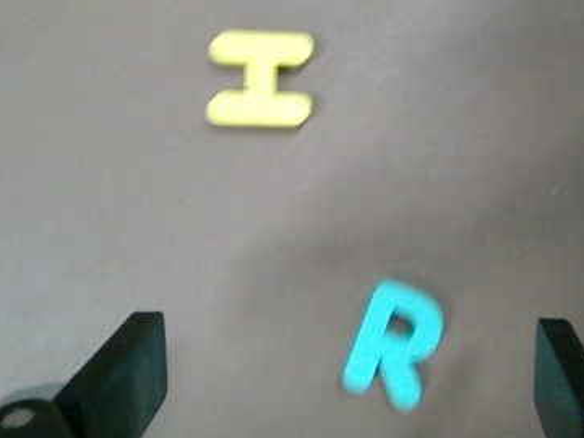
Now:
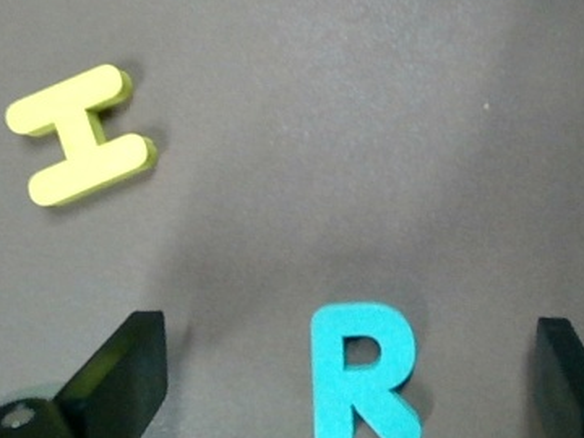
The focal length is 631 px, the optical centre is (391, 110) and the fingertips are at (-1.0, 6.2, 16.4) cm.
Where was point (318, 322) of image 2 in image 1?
[378, 292]
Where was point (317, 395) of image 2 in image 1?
[357, 342]
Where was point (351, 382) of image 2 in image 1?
[385, 343]
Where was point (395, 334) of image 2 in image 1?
[430, 323]
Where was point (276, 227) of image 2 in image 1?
[370, 209]
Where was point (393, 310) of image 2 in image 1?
[434, 304]
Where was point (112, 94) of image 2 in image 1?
[300, 60]
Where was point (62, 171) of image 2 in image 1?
[237, 101]
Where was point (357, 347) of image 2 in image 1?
[395, 320]
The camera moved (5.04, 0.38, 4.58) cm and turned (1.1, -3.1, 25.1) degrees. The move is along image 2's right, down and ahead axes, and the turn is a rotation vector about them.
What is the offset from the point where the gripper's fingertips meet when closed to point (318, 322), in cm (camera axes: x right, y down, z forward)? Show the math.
Match in image 1: (378, 292)
Lens distortion: small
Corrected for the turn = (378, 292) rotated by (-1.1, 3.1, -25.1) degrees = (493, 286)
Disparity in x = 493 − 318 = 175 px
Pixels from centre = 493 − 391 = 102 px
Depth = (focal length × move right − pixels from centre × move ahead) / disparity = (631 × 5.04 − 102 × 4.58) / 175 = (3180.24 − 467.16) / 175 = 2713.08 / 175 = 15.5 cm
Right of the camera = (x − centre x) × depth / focal length = (318 − 391) × 15.5 / 631 = -1.8 cm
Down from the camera = (y − centre y) × depth / focal length = (322 − 110) × 15.5 / 631 = 5.2 cm
From the fingertips = (right, down, depth) − fingertips = (-1.8, 5.2, 15.5) − (-1.0, 6.2, 16.4) = (-0.8, -1.0, -0.9) cm
Between the fingers? maybe
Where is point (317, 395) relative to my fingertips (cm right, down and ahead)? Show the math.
Match in image 1: (357, 342)
Lens distortion: small
Corrected for the turn = (357, 342) rotated by (-1.1, 3.1, -25.1) degrees = (495, 341)
Disparity in x = 495 − 317 = 178 px
Pixels from centre = 495 − 391 = 104 px
Depth = (focal length × move right − pixels from centre × move ahead) / disparity = (631 × 5.04 − 104 × 4.58) / 178 = (3180.24 − 476.32) / 178 = 2703.92 / 178 = 15.2 cm
Right of the camera = (x − centre x) × depth / focal length = (317 − 391) × 15.2 / 631 = -1.8 cm
Down from the camera = (y − centre y) × depth / focal length = (395 − 110) × 15.2 / 631 = 6.9 cm
From the fingertips = (right, down, depth) − fingertips = (-1.8, 6.9, 15.2) − (-1.0, 6.2, 16.4) = (-0.8, 0.7, -1.2) cm
Between the fingers? yes
